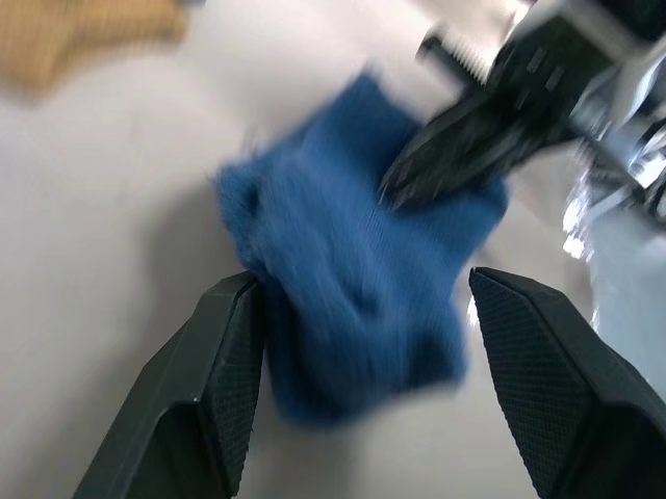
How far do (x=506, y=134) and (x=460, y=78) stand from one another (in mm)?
32

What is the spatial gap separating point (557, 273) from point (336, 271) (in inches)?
5.79

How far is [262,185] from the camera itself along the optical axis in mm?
112

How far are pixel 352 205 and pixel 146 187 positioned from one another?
0.060 metres

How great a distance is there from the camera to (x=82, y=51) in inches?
5.05

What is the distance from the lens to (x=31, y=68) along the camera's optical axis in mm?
115

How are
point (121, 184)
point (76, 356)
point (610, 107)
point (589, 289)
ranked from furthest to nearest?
point (589, 289) > point (610, 107) > point (121, 184) > point (76, 356)

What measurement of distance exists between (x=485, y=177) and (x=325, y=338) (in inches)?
4.06

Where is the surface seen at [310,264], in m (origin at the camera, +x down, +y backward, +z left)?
(0.003, -0.089, 0.005)

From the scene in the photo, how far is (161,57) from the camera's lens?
14.7 centimetres

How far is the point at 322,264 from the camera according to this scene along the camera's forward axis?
91mm

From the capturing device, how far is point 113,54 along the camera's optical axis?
137 mm

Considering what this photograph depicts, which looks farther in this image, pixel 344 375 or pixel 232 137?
pixel 232 137

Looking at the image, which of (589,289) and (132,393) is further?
(589,289)

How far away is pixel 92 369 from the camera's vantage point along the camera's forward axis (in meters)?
0.086

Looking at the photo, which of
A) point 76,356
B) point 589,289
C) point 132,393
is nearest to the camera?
point 132,393

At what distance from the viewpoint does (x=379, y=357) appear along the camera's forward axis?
9.2 cm

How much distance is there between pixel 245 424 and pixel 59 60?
118 millimetres

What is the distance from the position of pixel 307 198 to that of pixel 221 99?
7.0 centimetres

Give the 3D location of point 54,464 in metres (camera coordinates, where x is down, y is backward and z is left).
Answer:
(0.040, -0.076, 0.052)

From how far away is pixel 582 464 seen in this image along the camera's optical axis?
0.203 feet

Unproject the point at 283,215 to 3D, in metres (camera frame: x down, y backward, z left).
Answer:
(-0.009, -0.098, 0.012)

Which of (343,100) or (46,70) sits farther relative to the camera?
(343,100)
